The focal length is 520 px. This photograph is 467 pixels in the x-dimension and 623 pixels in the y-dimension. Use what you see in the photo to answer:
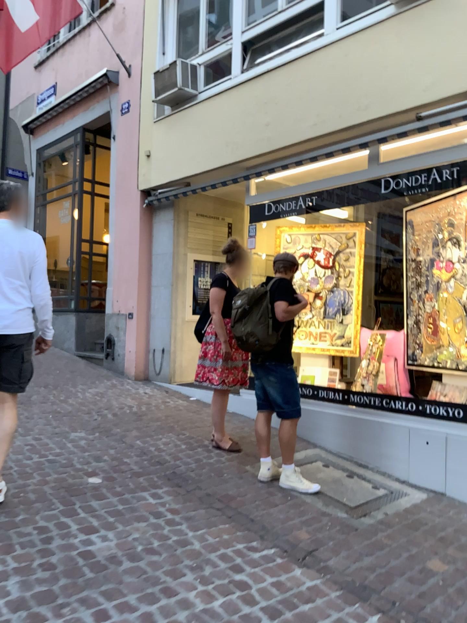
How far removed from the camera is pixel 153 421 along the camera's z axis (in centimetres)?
477

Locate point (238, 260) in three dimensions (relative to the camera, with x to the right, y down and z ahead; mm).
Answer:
(50, -380, 4449)

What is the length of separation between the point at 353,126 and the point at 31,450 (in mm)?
3519

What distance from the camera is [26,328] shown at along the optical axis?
299 centimetres

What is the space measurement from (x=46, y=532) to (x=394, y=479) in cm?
260

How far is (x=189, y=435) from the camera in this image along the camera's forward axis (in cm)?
448

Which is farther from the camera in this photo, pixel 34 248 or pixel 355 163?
pixel 355 163

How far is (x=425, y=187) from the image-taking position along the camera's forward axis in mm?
4102

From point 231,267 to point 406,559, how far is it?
8.25ft

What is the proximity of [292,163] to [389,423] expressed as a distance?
246 centimetres

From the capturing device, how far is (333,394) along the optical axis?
184 inches

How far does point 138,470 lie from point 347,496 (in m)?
1.46

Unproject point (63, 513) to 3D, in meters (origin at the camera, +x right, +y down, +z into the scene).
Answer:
(-0.93, 1.15, 2.85)

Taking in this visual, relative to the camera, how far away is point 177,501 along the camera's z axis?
3229 mm

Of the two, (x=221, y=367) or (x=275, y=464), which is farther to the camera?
(x=221, y=367)

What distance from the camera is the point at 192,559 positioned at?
2.59 m

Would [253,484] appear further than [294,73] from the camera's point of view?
No

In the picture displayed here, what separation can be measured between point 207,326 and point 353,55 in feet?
8.38

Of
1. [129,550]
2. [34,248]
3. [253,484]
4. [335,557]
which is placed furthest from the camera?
[253,484]

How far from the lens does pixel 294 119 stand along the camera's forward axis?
15.5 feet

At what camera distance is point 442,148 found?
13.3 feet

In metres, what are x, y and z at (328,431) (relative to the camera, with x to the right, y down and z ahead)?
(0.84, 1.11, 4.55)

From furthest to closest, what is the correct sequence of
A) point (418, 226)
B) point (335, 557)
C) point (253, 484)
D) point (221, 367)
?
point (418, 226), point (221, 367), point (253, 484), point (335, 557)
